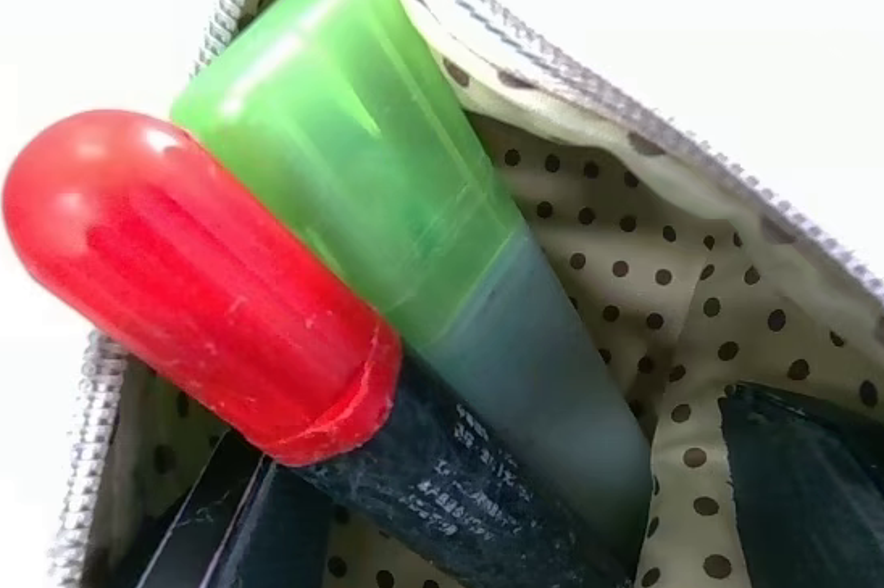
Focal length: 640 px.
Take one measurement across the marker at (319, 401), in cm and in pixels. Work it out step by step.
Real span: about 1.7 cm
Edge pixels: (276, 458), (382, 318)
Span in the image = sqrt((382 - 276)^2 + (458 - 318)^2) = 176 px
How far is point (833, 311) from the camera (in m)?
0.070
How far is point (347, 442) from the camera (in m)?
0.060
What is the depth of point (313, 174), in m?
0.061
